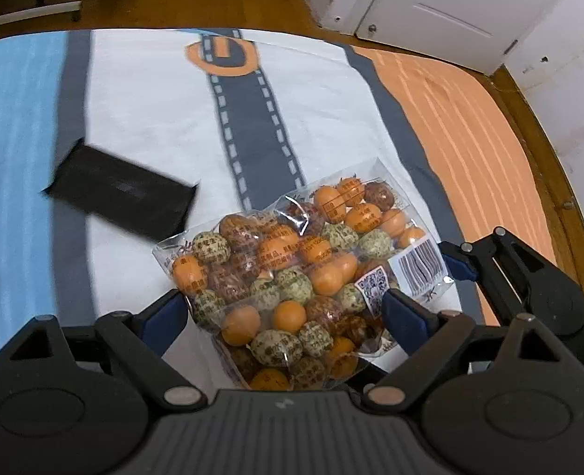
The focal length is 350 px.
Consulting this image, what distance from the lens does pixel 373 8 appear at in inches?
41.69

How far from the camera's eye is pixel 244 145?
1.003ft

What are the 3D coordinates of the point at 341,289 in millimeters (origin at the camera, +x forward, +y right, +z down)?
(153, 22, 23)

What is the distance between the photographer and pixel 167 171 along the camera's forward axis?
272mm

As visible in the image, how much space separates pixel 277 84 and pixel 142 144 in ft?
0.522

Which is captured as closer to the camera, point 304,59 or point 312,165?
point 312,165

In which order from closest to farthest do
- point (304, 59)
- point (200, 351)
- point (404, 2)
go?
point (200, 351) < point (304, 59) < point (404, 2)

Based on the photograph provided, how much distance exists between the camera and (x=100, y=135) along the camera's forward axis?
26.5 cm

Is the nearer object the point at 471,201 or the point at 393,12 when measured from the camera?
the point at 471,201

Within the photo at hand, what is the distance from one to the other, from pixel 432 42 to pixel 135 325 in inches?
61.10

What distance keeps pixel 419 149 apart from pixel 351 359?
28.8cm

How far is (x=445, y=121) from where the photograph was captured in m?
0.396

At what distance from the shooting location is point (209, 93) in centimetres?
31.7

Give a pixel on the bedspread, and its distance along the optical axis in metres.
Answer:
(147, 79), 0.301 metres

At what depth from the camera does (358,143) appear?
0.344 metres

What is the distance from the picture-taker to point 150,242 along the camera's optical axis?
0.798ft

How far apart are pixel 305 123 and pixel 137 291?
0.224 meters

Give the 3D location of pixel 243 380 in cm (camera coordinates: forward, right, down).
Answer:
(13.2, -1.9, 5.8)

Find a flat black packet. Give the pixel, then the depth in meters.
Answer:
(124, 192), 0.242 meters
